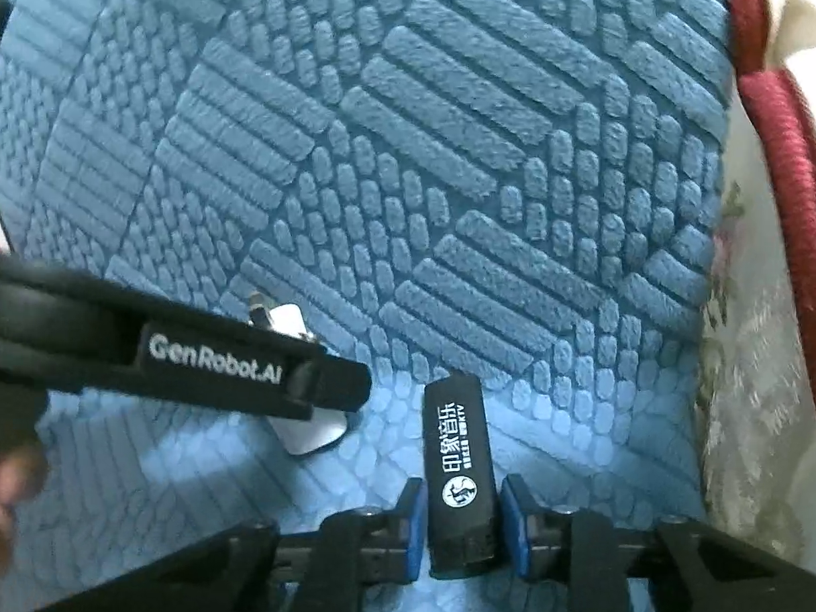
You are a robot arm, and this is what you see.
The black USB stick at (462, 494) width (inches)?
0.8 inches

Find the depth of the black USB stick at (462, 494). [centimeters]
13.9 centimeters

